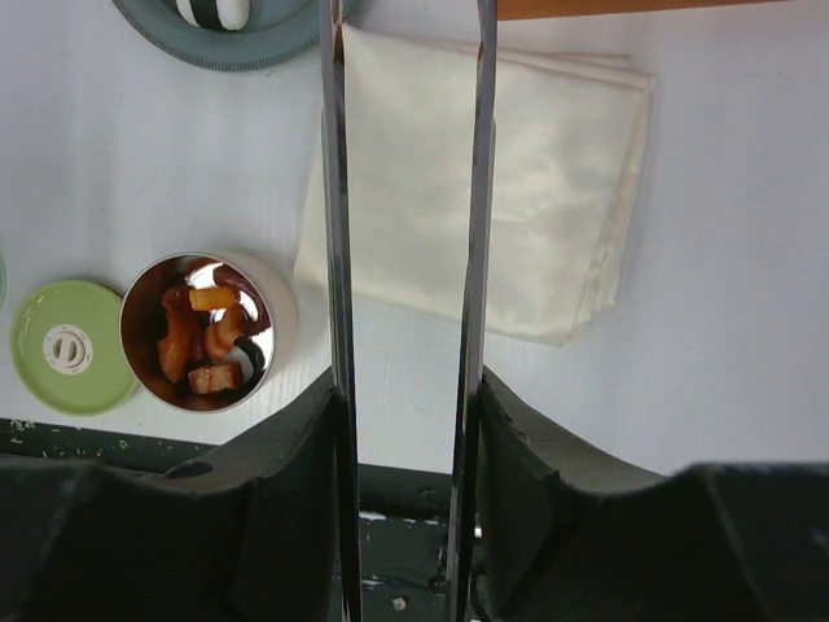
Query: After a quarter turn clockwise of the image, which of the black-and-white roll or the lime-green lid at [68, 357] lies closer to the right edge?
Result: The black-and-white roll
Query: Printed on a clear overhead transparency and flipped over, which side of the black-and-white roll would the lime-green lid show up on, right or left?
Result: Right
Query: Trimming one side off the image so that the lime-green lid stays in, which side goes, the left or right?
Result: Right
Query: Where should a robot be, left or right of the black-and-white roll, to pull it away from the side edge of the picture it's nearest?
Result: Right
